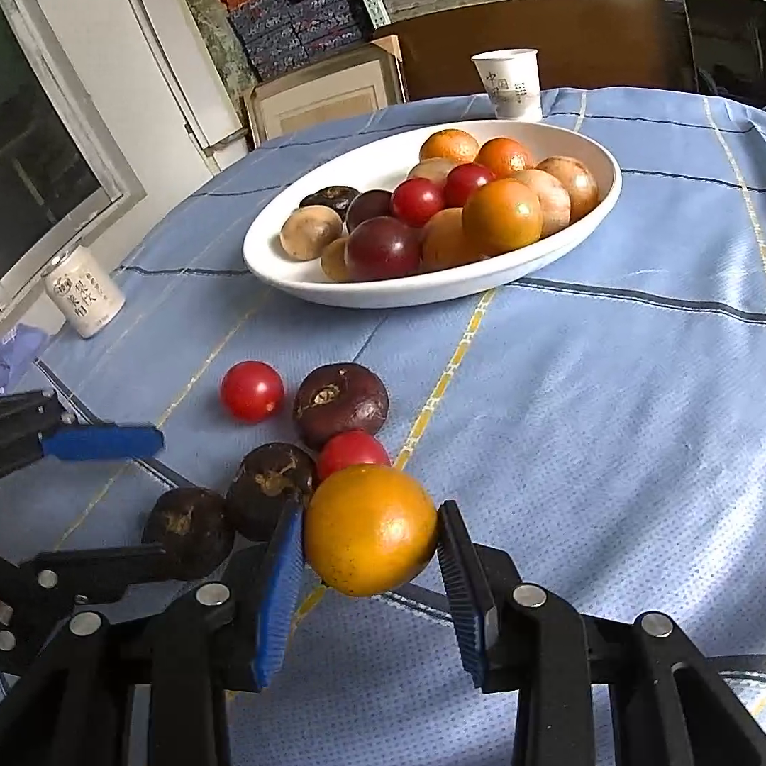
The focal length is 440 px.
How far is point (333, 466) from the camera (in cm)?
15.6
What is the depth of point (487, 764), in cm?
9.0
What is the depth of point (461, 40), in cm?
92.4
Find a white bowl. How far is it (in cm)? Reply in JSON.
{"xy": [379, 164], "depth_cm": 34.9}
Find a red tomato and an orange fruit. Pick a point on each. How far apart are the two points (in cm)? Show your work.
Red tomato: at (250, 388), depth ≈ 20.0 cm
Orange fruit: at (372, 519), depth ≈ 10.6 cm
Offset in the image plane ≈ 6.8 cm
Depth offset = 20.0 - 10.6 = 9.4 cm
Straight-line distance = √(offset in the image plane² + depth offset²) = √(6.8² + 9.4²) = 11.6 cm
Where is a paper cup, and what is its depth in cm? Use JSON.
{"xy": [510, 74], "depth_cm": 34.3}
